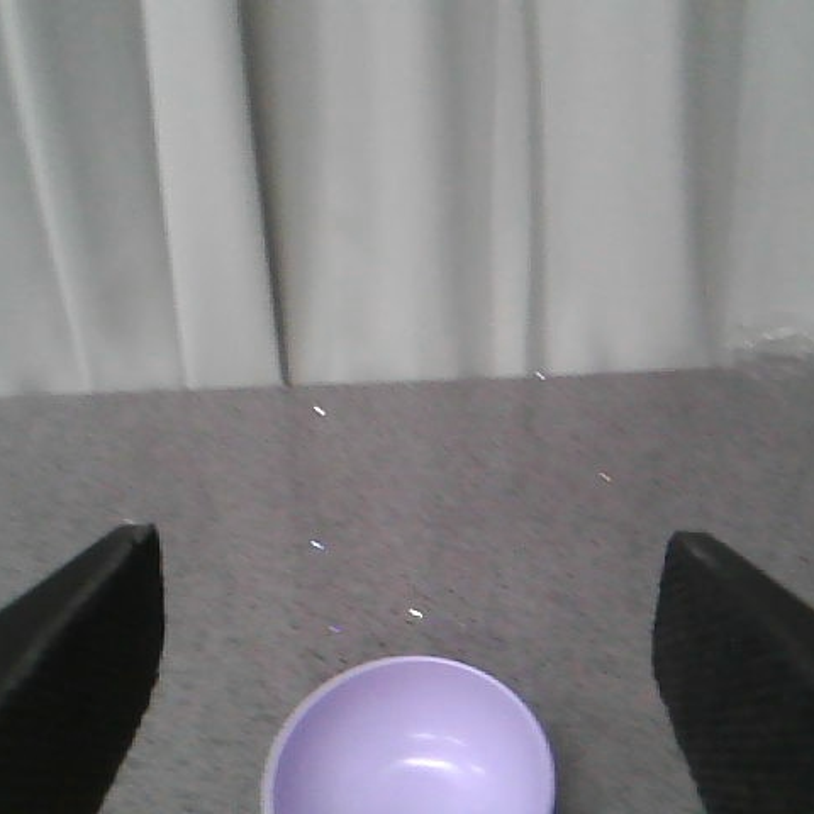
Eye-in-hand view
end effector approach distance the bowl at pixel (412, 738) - 252 mm
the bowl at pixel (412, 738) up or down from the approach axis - down
